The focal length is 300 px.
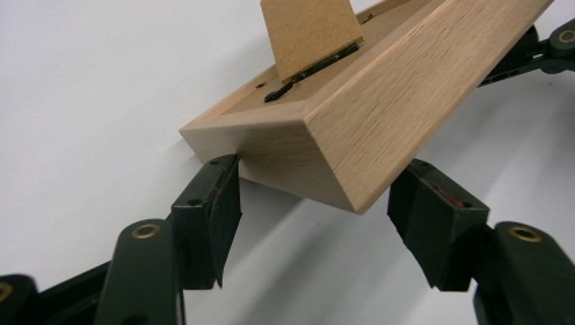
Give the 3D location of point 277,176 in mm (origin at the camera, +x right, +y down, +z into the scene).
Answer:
(-3, 4, 92)

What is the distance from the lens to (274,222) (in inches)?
6.08

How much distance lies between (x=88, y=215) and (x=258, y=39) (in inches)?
6.26

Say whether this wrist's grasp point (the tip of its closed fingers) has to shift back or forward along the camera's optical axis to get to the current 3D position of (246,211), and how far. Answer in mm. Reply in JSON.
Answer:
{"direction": "forward", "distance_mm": 43}

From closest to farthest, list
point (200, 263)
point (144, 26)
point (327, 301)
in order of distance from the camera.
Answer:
point (200, 263)
point (327, 301)
point (144, 26)

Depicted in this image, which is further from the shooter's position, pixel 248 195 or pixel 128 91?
pixel 128 91

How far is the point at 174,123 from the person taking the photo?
0.179 metres

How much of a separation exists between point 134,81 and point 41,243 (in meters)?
0.107

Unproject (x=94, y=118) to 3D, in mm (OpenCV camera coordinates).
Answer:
(-118, -27, 178)

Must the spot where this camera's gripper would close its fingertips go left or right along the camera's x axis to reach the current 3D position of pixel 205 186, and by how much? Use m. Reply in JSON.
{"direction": "left", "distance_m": 0.031}

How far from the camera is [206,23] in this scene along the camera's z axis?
0.224 m

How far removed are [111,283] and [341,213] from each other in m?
0.123

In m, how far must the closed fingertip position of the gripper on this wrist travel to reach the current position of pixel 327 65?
0.063

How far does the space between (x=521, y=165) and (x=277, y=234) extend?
0.156 meters

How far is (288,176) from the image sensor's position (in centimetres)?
8.6

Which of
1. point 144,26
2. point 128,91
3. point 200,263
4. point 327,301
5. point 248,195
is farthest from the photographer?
point 144,26

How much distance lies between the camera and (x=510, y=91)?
208 mm

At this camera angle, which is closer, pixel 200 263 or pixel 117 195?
pixel 200 263

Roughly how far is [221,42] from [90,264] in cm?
16.3

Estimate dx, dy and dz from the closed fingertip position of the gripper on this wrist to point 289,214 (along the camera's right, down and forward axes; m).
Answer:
(-0.009, 0.020, 0.043)

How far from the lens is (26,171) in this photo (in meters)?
0.159

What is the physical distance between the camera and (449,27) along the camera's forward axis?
8.1 cm

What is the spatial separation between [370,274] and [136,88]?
18.0 cm

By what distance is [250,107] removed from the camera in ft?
0.489

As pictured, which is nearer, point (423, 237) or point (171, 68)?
point (423, 237)

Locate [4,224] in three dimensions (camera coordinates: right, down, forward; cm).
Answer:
(-14.1, 3.1, 14.6)

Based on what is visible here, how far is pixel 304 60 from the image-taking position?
14.0cm
